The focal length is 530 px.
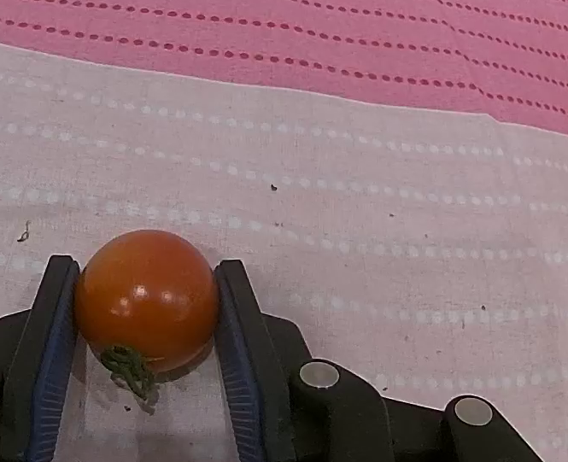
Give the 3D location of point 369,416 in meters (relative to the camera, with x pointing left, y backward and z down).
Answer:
(-0.015, -0.079, 0.029)

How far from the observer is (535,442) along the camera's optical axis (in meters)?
0.133

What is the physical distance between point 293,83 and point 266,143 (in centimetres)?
3.0

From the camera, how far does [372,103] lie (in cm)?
18.3

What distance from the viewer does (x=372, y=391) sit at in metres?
0.085

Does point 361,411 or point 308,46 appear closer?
point 361,411

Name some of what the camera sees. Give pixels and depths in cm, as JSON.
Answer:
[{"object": "pink-clothed worktop", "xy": [226, 38], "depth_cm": 18.3}, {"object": "red tomato", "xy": [145, 301], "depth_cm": 10.1}]

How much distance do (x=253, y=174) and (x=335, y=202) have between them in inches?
1.02

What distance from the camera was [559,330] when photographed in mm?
154

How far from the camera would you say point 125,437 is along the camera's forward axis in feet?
0.360

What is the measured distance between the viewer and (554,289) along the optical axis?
16.1cm

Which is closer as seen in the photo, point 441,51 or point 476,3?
point 441,51

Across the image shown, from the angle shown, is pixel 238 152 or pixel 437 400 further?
pixel 238 152

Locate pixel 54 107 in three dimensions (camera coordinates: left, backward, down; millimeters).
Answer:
(71, -149, -38)

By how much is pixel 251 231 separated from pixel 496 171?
9.6 centimetres

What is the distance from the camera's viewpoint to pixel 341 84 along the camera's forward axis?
0.184 metres

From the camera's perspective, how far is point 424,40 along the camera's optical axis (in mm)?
209

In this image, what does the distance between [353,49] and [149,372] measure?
0.475ft
